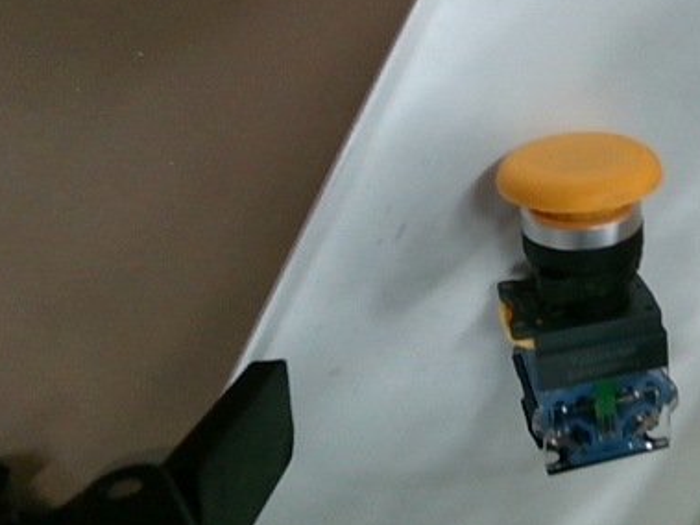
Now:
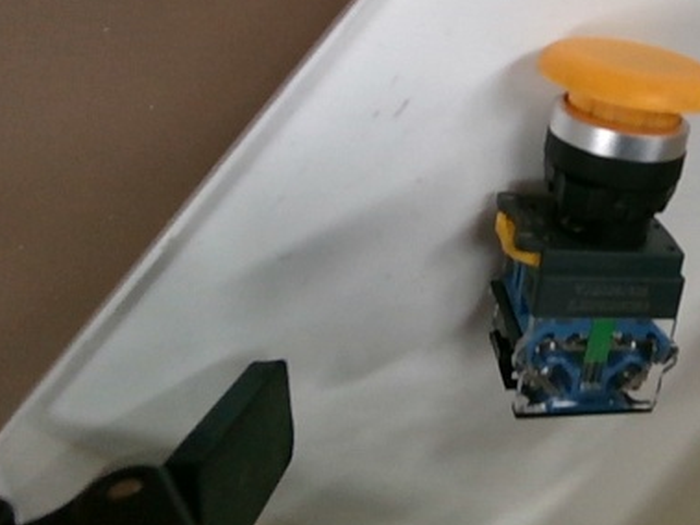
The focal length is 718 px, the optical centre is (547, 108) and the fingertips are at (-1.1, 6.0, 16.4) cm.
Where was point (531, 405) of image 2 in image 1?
[560, 461]
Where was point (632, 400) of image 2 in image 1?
[651, 438]
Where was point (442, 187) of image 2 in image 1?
[451, 286]
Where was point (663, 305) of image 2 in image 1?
[654, 357]
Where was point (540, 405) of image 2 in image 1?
[567, 460]
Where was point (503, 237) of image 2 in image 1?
[504, 326]
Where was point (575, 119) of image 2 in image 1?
[537, 222]
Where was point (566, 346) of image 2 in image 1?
[576, 408]
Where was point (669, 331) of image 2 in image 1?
[664, 377]
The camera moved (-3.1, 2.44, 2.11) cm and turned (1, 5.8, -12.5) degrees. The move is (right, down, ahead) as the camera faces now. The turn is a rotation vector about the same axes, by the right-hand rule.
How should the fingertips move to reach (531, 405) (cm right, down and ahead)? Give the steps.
Same point in image 1: (560, 461)
Lens distortion: small
With the camera's turn undone = (560, 461) rotated by (-1, -5.8, 12.5) degrees = (408, 466)
Parallax in x = 408 - 531 = -123 px
Pixels from centre = 408 - 547 = -139 px
Depth = (focal length * move right - pixels from centre * move ahead) / parallax = (718 * (-3.1) - (-139) * 2.11) / (-123) = (-2225.8 - (-293.29)) / (-123) = -1932.51 / (-123) = 15.7 cm
Right of the camera = (x - centre x) * depth / focal length = (531 - 547) * 15.7 / 718 = -0.3 cm
Down from the camera = (y - centre y) * depth / focal length = (405 - 108) * 15.7 / 718 = 6.5 cm
Offset = (right, down, depth) - fingertips = (-0.3, 6.5, 15.7) - (-1.1, 6.0, 16.4) = (0.8, 0.5, -0.7) cm
Is that point where the fingertips would close? yes
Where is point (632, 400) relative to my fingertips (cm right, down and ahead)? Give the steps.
Same point in image 1: (651, 438)
Lens distortion: small
With the camera's turn undone = (651, 438) rotated by (-1, -5.8, 12.5) degrees = (503, 459)
Parallax in x = 503 - 632 = -129 px
Pixels from centre = 503 - 547 = -44 px
Depth = (focal length * move right - pixels from centre * move ahead) / parallax = (718 * (-3.1) - (-44) * 2.11) / (-129) = (-2225.8 - (-92.84)) / (-129) = -2132.96 / (-129) = 16.5 cm
Right of the camera = (x - centre x) * depth / focal length = (632 - 547) * 16.5 / 718 = 2.0 cm
Down from the camera = (y - centre y) * depth / focal length = (400 - 108) * 16.5 / 718 = 6.7 cm
Offset = (right, down, depth) - fingertips = (2.0, 6.7, 16.5) - (-1.1, 6.0, 16.4) = (3.1, 0.7, 0.1) cm
Is that point where the fingertips would close? maybe
